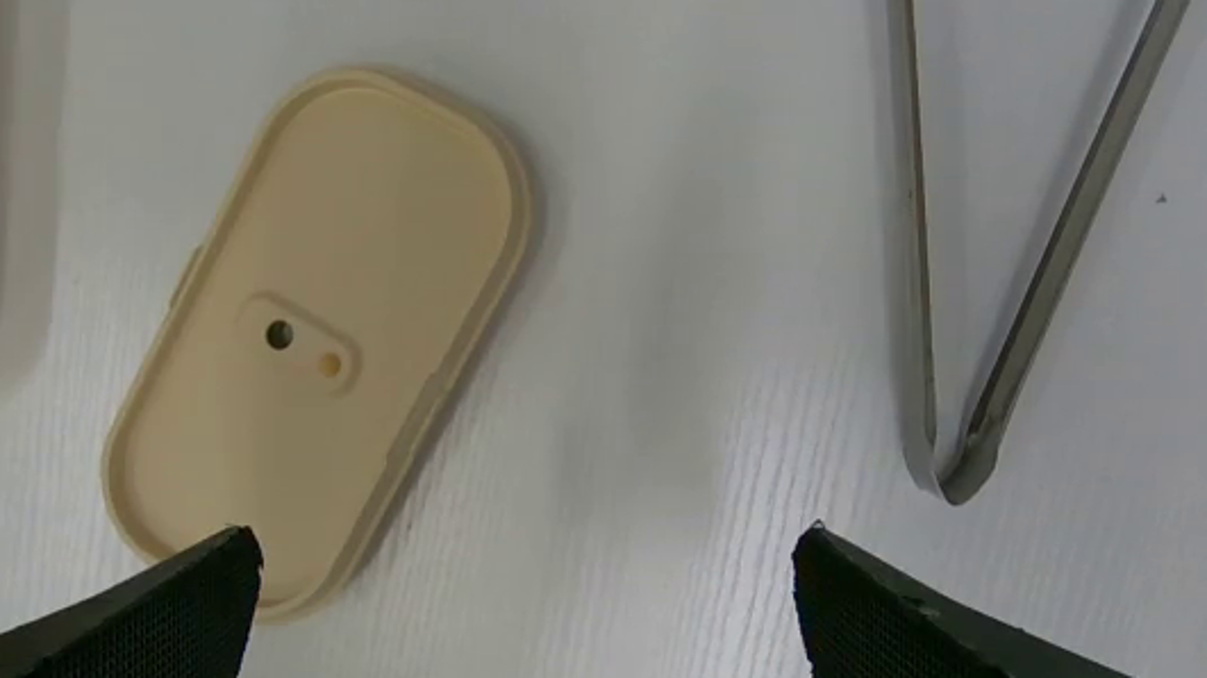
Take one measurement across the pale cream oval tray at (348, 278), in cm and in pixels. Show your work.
Actual size ≈ 9.9 cm
Edges: (188, 268), (442, 405)
Apparent size = √((442 − 188)² + (405 − 268)²) = 289 px
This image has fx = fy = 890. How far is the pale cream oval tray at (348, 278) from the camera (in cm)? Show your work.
Distance from the camera = focal length × actual size / apparent size = 890 × 9.9 / 289 = 30.5 cm
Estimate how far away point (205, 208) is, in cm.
30.6
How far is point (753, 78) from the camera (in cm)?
28.3
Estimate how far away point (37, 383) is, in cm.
31.6
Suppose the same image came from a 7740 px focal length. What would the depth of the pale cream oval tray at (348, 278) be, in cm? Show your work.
Distance from the camera = focal length × actual size / apparent size = 7740 × 9.9 / 289 = 265.1 cm
